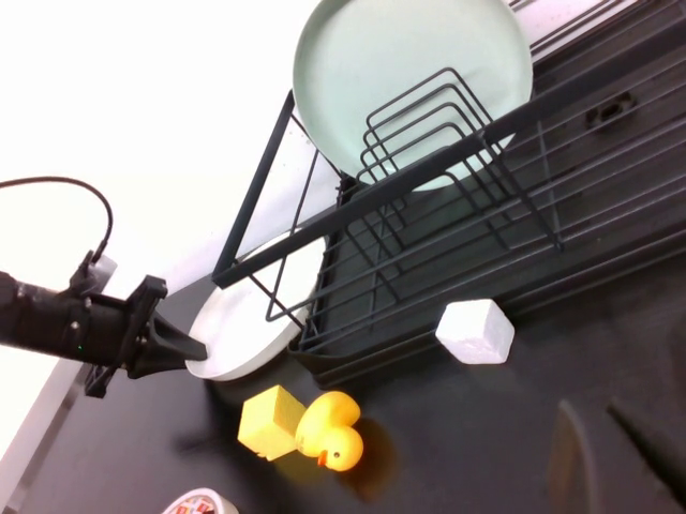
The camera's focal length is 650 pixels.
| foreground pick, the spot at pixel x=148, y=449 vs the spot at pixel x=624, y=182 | The spot at pixel x=624, y=182 |
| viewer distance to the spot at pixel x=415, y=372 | 47 cm |
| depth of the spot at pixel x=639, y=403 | 35 cm |
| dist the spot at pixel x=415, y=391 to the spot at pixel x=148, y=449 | 29 cm |
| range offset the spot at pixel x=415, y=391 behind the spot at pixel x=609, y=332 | 6 cm |
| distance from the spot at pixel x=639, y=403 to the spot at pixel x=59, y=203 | 71 cm |
